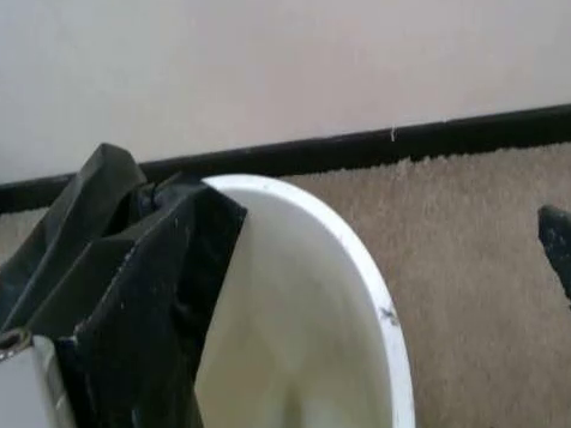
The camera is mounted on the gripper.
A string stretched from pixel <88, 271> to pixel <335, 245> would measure 17.6 cm.
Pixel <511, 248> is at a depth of 49.9 cm.
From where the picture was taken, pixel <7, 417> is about 6.5 cm away.
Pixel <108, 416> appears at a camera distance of 8.0 cm.
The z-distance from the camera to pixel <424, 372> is 45.7 cm.
